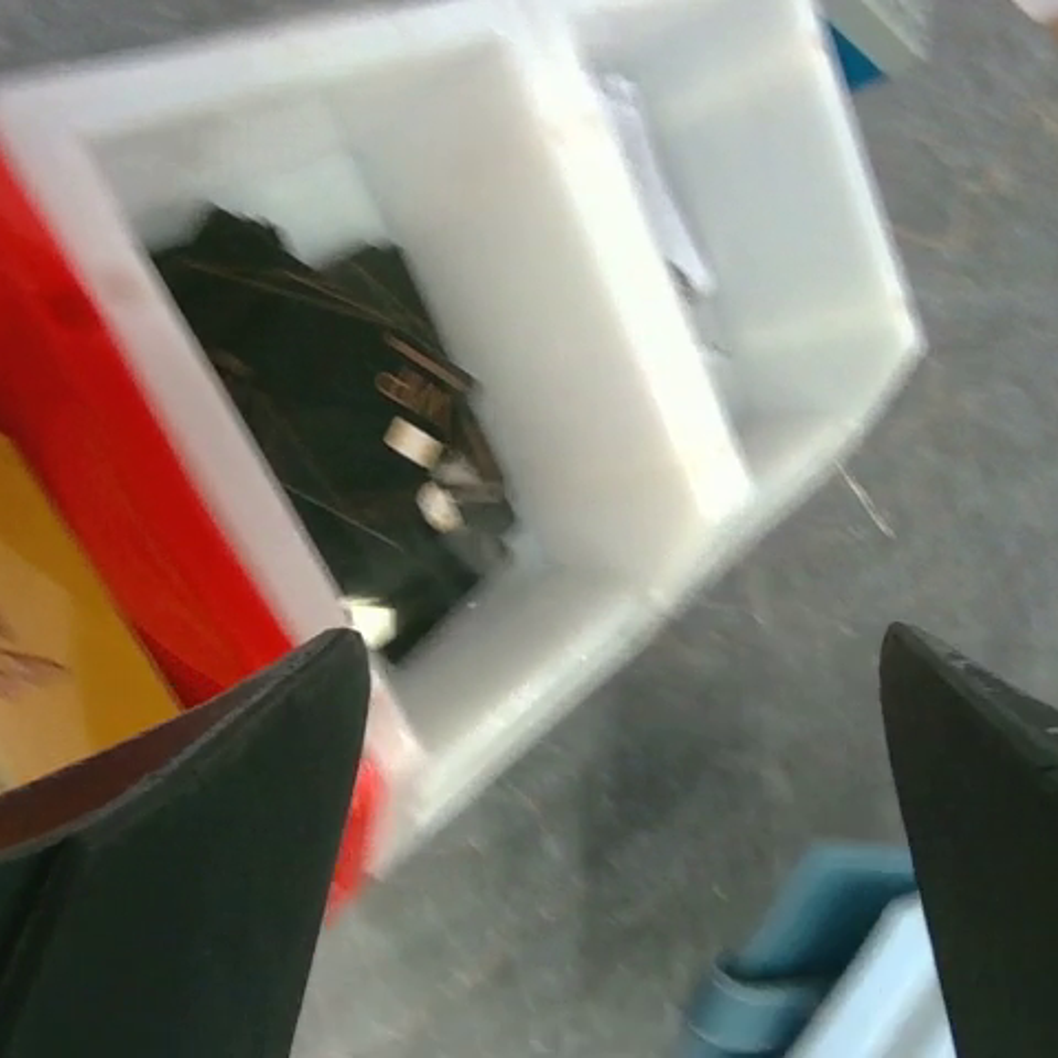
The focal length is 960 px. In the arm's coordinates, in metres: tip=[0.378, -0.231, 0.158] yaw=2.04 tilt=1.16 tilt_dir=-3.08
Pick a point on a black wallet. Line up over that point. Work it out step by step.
Black wallet: pixel (320, 419)
Going straight down, the gripper lands at: (265, 651)
Gap right in the picture ~ 0.005 m
Gap up in the picture ~ 0.060 m
Picture right, in the arm's axes = (cos(yaw), sin(yaw)) = (cos(2.04), sin(2.04)) = (-0.452, 0.892)
Picture up, in the arm's axes = (-sin(yaw), cos(yaw)) = (-0.892, -0.452)
Move = gap right * picture right + gap up * picture up = 0.005 * (-0.452, 0.892) + 0.060 * (-0.892, -0.452) = (-0.056, -0.023) m
New position = tip + move = (0.378, -0.231) + (-0.056, -0.023) = (0.322, -0.254) m
Distance to move = sqrt((-0.056)**2 + (-0.023)**2) = 0.061 m
Lined up before moving (within 0.02 m)? 0.061 >= 0.02, so no
